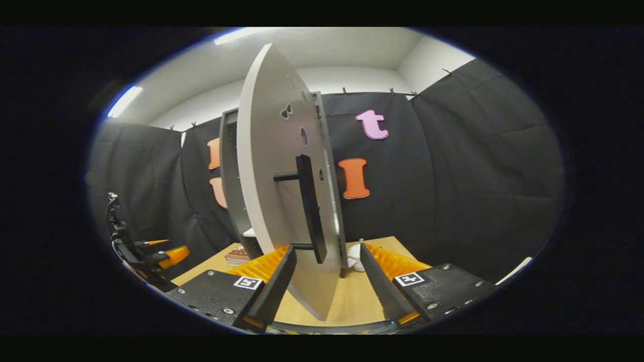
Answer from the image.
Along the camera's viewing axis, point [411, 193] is 85.2 cm out.
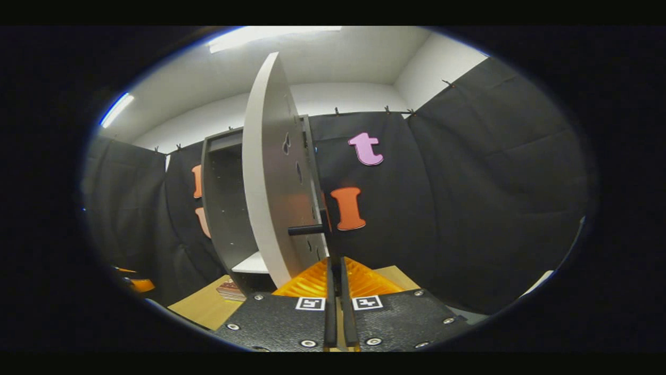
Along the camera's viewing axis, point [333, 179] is 91.0 cm out.
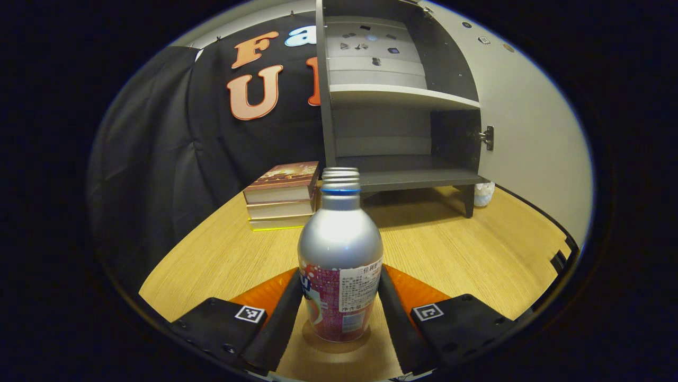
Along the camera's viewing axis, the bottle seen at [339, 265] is 9.4 cm out.
